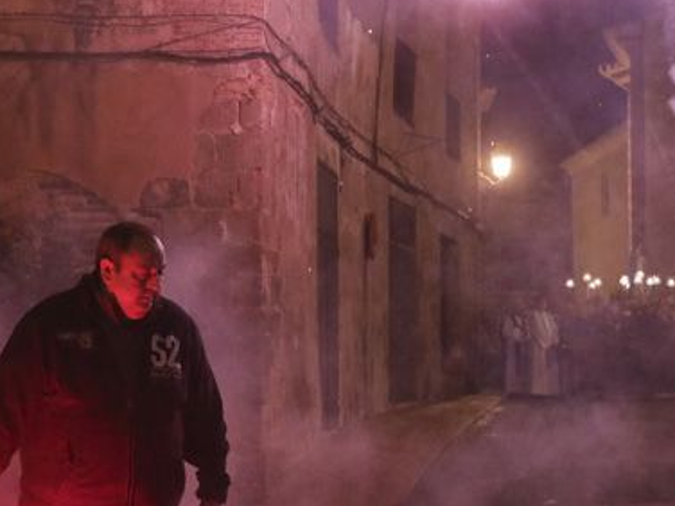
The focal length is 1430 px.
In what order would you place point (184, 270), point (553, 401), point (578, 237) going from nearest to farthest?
point (184, 270) → point (553, 401) → point (578, 237)

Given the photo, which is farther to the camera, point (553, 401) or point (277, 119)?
point (553, 401)

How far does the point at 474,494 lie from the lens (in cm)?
1260

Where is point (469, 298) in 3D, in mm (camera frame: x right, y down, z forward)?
(2163, 751, 23294)

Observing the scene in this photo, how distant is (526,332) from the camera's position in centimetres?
2179

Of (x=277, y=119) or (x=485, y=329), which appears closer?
(x=277, y=119)

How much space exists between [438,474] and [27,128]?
16.4 ft

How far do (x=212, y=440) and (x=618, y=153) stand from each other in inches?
1527

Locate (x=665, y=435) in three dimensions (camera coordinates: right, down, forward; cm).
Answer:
(380, 211, 1635)

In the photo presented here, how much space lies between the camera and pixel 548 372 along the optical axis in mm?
21987

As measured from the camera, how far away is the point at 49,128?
11.5m

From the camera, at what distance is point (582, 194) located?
160 ft

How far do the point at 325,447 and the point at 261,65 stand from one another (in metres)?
3.86

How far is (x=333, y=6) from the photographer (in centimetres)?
1448

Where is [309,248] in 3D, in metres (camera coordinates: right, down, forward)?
(-0.25, -0.04, 13.20)

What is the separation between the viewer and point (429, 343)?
20.1 meters

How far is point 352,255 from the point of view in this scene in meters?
15.5

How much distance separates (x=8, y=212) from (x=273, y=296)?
7.20ft

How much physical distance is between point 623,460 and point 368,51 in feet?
17.9

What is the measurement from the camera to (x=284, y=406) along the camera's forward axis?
470 inches

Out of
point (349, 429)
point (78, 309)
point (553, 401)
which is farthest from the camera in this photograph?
point (553, 401)

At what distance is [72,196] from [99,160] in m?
0.35
